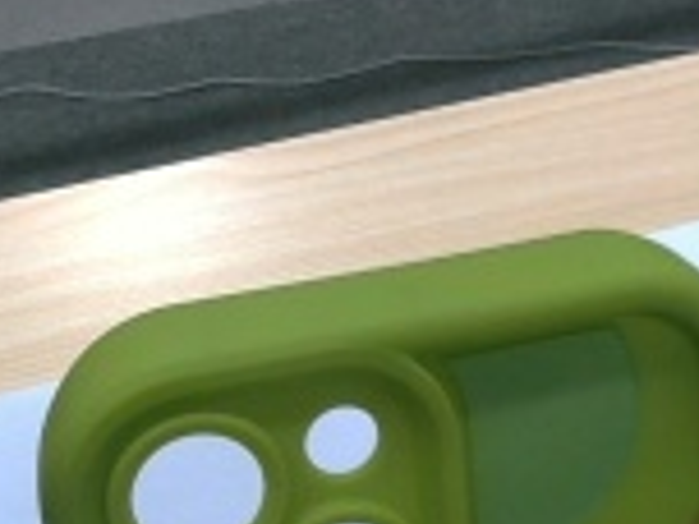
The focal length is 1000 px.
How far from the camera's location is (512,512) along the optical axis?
0.106 metres

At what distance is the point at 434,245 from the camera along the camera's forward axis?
0.317 meters

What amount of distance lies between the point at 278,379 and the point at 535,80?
54.72 inches

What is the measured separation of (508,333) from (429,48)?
56.62 inches

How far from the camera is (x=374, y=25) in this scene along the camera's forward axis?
154.0 cm

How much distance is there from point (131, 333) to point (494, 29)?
1.495 meters

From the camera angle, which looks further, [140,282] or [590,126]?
[590,126]

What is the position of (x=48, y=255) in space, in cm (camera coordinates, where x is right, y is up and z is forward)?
(-9.6, 0.2, 31.8)

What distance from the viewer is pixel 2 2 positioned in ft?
5.285

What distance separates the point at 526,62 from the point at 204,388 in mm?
1438

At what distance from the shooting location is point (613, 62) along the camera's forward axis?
1463mm

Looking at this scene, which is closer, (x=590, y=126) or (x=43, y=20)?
(x=590, y=126)

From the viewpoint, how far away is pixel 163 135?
54.25 inches

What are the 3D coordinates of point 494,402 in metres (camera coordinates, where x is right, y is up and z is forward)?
(0.015, -0.014, 0.102)

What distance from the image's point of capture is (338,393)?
98 mm

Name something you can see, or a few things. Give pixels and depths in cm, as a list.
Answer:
- green phone case [420, 521]: 10.4 cm

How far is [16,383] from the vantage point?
0.921 feet

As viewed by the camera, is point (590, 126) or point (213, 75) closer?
point (590, 126)
